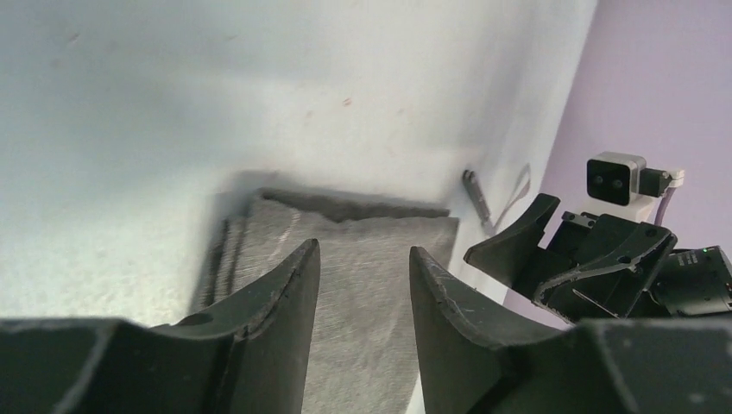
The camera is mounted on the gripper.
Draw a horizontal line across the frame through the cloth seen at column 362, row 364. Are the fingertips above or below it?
Above.
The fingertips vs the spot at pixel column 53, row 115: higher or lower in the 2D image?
Lower.
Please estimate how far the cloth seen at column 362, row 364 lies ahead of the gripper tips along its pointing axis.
11 mm.
